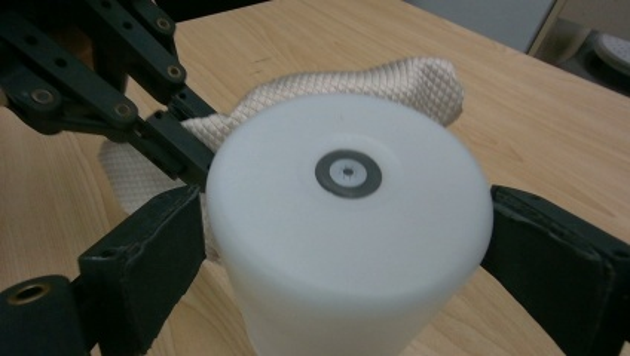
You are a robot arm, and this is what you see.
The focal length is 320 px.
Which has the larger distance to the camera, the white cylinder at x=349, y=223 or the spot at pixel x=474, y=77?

The spot at pixel x=474, y=77, by depth.

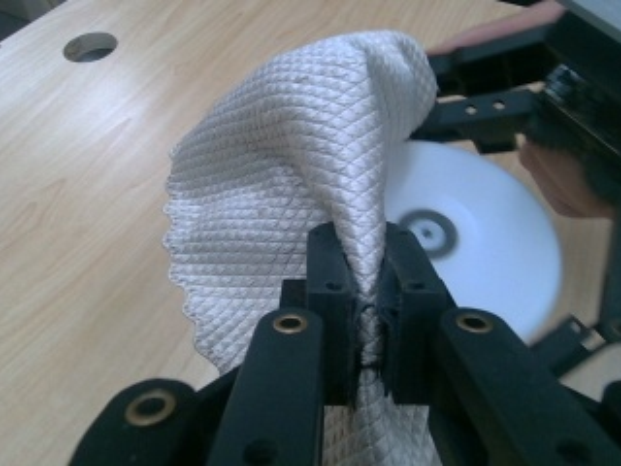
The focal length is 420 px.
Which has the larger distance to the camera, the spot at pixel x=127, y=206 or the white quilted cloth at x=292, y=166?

The spot at pixel x=127, y=206, by depth.

